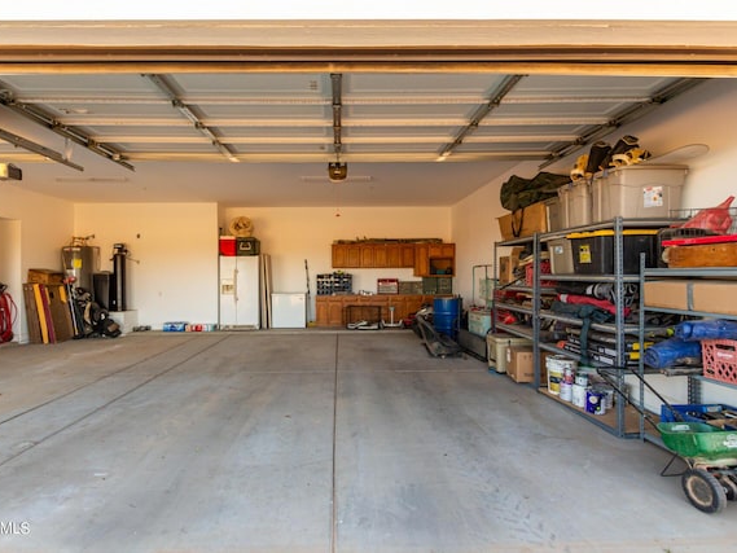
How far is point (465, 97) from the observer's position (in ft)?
9.70

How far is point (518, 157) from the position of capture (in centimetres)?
430

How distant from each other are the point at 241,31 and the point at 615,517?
2.79 metres

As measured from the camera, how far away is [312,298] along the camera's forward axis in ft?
31.3

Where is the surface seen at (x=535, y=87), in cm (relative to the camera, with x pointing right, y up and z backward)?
(120, 137, -279)

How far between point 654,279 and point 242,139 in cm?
372

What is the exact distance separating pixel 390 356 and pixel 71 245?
7.69m

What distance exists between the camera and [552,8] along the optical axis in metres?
1.37

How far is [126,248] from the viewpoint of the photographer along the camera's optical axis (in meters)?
8.61

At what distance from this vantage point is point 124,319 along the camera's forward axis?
8.20 meters

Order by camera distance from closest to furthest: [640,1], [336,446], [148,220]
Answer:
[640,1] → [336,446] → [148,220]

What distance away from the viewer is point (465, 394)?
4.00 metres

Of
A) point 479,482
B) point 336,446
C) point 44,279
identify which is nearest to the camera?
point 479,482

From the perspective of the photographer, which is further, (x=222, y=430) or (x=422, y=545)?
(x=222, y=430)

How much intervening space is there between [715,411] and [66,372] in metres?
6.64

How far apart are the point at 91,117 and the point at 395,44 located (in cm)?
298

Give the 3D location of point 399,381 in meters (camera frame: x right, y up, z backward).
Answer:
(0.36, -1.24, -4.48)

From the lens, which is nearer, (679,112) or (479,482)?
(479,482)

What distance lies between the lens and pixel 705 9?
1.39 metres

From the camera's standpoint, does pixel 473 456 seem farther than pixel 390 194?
No

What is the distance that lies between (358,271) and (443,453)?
7.14 m

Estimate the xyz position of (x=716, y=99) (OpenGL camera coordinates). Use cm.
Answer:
(255, 130, -288)

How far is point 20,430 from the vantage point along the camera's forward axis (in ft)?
9.66
